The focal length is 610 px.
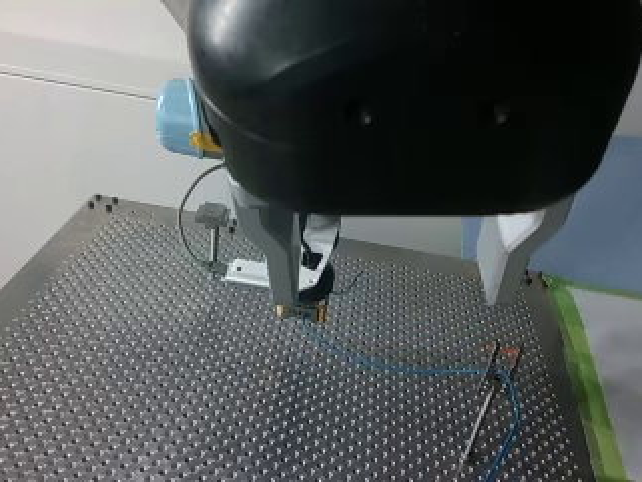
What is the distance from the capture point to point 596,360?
89.4 centimetres

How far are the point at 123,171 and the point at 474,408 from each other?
115.4 cm

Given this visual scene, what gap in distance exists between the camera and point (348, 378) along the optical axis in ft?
2.58

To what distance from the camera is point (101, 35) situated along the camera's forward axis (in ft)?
5.38

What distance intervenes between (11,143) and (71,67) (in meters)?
0.26

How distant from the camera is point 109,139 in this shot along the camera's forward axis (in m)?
1.56

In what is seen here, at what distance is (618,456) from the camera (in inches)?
28.75

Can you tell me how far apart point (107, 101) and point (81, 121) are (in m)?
0.09

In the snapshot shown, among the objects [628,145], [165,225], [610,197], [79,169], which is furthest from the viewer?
[79,169]

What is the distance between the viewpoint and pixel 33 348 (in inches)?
29.96

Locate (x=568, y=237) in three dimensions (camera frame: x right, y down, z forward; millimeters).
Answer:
(496, -6, 1204)

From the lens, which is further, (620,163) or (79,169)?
(79,169)

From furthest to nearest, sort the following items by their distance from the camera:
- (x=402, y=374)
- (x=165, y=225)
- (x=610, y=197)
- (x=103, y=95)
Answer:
1. (x=103, y=95)
2. (x=610, y=197)
3. (x=165, y=225)
4. (x=402, y=374)

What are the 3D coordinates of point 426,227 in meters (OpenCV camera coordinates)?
(0.285, -0.035, 1.636)

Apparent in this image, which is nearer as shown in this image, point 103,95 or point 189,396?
point 189,396

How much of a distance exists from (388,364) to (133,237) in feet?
1.53

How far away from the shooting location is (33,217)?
5.593 feet

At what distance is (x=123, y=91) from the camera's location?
4.893 ft

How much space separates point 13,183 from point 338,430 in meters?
1.31

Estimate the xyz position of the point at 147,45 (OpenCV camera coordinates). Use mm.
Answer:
(-452, -510, 1637)

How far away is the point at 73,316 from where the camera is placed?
0.82 metres

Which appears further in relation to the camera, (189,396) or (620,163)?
(620,163)

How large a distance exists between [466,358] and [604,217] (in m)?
0.57
